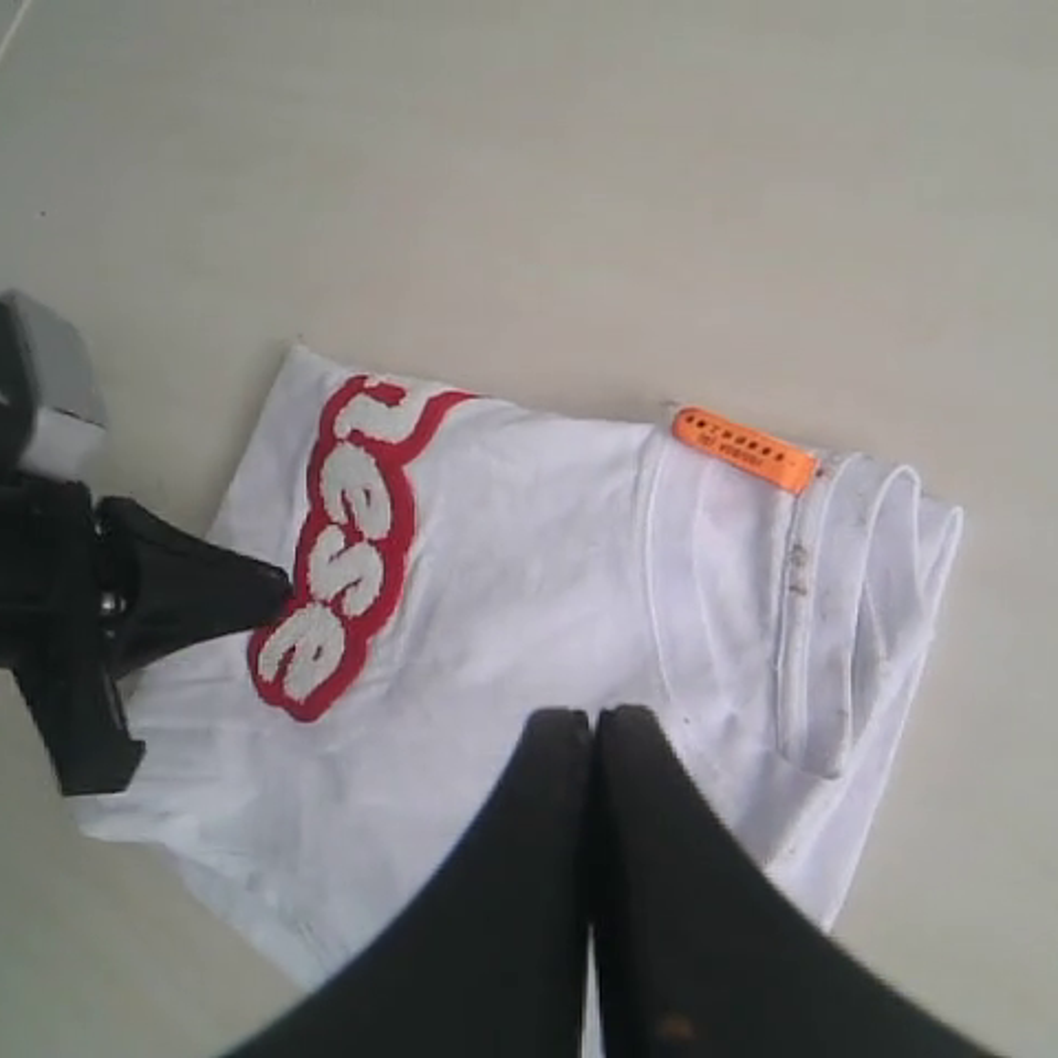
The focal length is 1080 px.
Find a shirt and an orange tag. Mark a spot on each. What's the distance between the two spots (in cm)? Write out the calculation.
Shirt: pixel (543, 596), depth ≈ 43.3 cm
Orange tag: pixel (743, 450), depth ≈ 40.3 cm
Gap across the image ≈ 9.5 cm
Depth gap = 43.3 − 40.3 = 3.0 cm
Distance = √(gap across the image² + depth gap²) = √(9.5² + 3.0²) = 10.0 cm
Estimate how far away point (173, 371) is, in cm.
60.1
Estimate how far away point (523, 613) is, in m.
0.435
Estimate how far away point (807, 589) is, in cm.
38.3
